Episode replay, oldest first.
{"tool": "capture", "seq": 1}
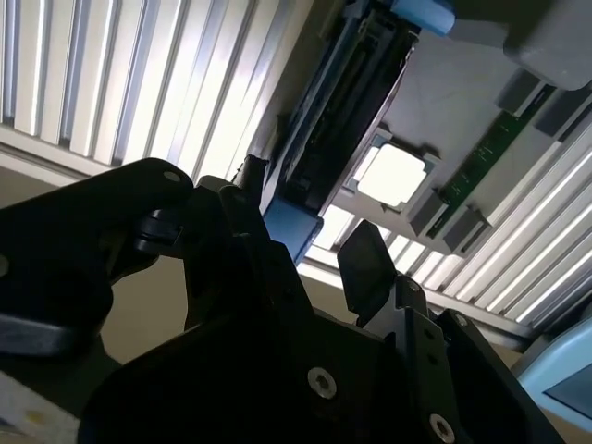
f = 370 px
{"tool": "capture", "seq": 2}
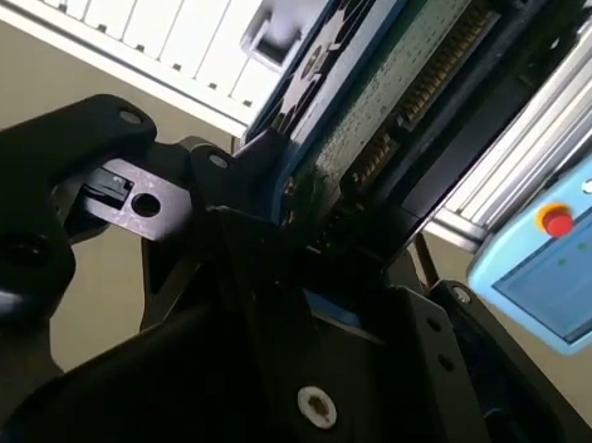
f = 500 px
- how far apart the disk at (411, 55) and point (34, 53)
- approx. 144.3 centimeters
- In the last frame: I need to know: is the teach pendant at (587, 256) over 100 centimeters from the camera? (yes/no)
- no
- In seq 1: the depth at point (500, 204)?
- approx. 29.9 centimeters
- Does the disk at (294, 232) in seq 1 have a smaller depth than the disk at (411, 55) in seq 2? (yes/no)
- no
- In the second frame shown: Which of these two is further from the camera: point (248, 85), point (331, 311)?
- point (248, 85)
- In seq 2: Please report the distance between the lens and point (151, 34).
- approx. 47.8 centimeters
